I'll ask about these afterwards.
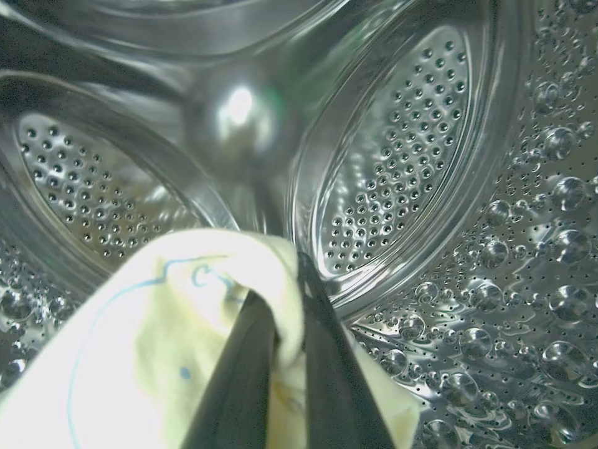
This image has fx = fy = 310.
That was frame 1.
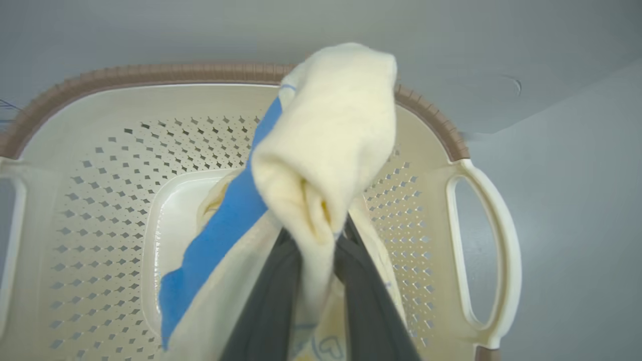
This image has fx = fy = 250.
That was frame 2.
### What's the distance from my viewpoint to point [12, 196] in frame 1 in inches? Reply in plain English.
The range from the camera to point [12, 196] in frame 1 is 10.6 inches.

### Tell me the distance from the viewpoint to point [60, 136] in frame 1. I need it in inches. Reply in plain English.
By my estimate, point [60, 136] in frame 1 is 10.8 inches from the camera.

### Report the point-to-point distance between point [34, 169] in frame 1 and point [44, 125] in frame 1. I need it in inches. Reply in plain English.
The Euclidean distance from point [34, 169] in frame 1 to point [44, 125] in frame 1 measures 1.7 inches.

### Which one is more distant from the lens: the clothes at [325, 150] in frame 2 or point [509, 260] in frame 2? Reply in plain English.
Out of the clothes at [325, 150] in frame 2 and point [509, 260] in frame 2, the one further from the camera is point [509, 260] in frame 2.

